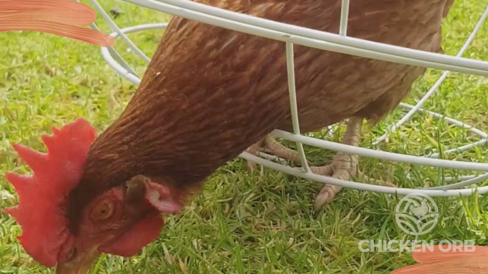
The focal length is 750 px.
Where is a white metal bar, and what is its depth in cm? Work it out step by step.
Location: (294, 103)
Edges: (287, 42), (306, 171)
Apparent size = √((306 - 287)² + (171 - 42)²) = 130 px
Real size ≈ 8.5 cm
Depth = focal length · real size / apparent size = 750 · 8.5 / 130 = 49.0 cm
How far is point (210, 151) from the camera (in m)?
0.517
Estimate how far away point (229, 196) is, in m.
0.636
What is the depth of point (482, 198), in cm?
61.6
